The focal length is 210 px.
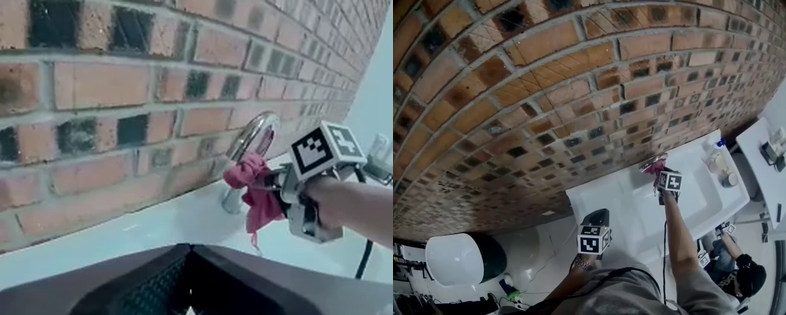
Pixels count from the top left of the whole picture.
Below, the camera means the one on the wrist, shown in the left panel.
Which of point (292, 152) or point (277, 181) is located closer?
point (292, 152)

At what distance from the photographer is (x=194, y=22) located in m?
0.237

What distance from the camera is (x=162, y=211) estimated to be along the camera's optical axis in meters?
0.396

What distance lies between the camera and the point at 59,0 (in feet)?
0.446

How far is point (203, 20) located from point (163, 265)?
27.0 centimetres

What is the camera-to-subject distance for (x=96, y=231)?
31.5cm

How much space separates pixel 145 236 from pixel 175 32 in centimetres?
31.7

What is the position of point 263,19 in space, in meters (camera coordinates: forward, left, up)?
(0.309, -0.113, 0.226)

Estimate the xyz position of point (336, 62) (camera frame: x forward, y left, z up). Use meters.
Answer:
(0.657, -0.504, 0.333)

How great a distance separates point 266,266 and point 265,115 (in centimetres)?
26.5

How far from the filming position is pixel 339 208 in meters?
0.246

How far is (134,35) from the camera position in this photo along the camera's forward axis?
200mm

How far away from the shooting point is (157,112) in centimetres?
28.0

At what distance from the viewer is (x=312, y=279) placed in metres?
0.071

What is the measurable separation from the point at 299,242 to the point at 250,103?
0.379 m

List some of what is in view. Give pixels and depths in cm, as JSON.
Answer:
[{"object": "faucet", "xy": [253, 132], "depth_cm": 30.2}]

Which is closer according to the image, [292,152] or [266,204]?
[292,152]

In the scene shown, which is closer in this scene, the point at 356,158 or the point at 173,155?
the point at 356,158
